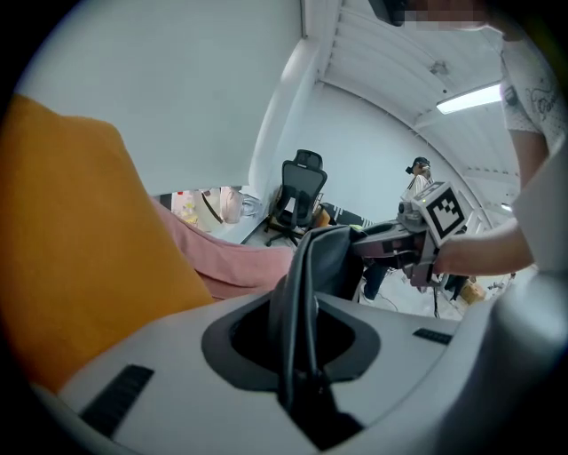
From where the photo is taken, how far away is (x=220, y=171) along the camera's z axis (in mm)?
867

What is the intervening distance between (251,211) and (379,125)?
3.053 meters

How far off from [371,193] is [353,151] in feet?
3.044

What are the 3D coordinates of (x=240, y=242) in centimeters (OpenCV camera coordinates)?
(-45.3, 14.6, 131.0)

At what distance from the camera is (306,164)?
4.269 ft

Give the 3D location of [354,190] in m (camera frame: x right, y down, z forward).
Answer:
(1.407, -0.752, 2.499)

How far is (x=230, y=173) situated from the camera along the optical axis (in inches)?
39.24

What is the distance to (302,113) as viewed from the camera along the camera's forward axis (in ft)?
6.051

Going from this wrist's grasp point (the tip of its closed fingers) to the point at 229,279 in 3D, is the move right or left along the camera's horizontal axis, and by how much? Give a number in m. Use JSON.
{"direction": "left", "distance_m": 0.150}

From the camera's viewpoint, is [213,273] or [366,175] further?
[366,175]

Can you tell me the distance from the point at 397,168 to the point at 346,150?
1.243 metres

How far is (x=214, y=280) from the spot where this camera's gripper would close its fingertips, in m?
0.272

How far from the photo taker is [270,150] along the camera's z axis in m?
1.277

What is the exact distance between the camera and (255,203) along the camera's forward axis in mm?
1369

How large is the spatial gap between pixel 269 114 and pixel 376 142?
2.335m

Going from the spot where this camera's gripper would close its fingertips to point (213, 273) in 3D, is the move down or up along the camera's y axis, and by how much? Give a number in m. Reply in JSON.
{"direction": "down", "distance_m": 0.059}

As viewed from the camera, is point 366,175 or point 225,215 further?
point 366,175

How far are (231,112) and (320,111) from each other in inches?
89.26

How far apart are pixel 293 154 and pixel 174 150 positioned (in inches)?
91.64

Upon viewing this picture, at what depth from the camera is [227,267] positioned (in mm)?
331

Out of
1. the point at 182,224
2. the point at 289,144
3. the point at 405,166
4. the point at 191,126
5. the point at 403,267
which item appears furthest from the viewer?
the point at 405,166

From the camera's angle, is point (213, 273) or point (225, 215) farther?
point (225, 215)

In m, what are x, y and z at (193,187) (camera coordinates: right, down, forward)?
(-0.522, -0.233, 0.669)

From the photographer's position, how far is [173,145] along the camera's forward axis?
1.424 feet

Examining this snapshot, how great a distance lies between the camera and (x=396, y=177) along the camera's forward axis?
2.331 m

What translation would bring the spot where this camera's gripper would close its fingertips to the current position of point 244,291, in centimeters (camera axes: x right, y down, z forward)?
(-11.8, 12.1, 22.8)

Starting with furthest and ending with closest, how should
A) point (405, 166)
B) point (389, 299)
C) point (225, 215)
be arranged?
point (405, 166), point (389, 299), point (225, 215)
